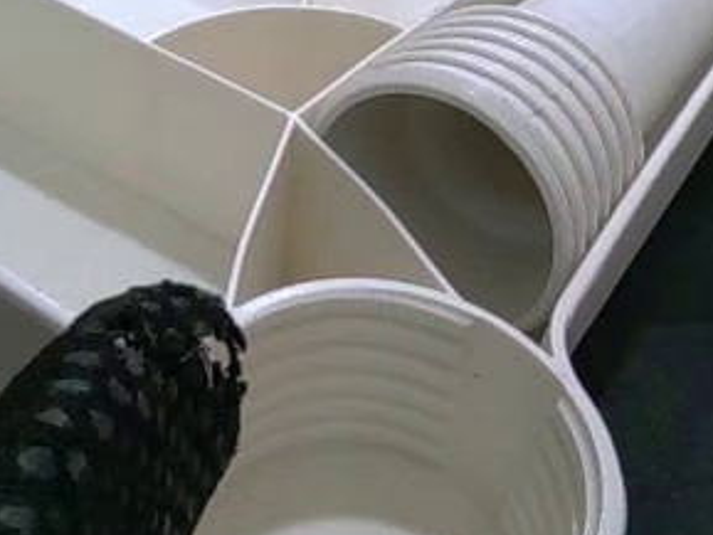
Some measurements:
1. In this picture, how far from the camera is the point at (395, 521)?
about 0.154 m
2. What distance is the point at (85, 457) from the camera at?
about 0.071 m
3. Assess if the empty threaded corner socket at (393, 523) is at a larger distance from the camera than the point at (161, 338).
yes
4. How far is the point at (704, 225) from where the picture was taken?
about 0.229 m
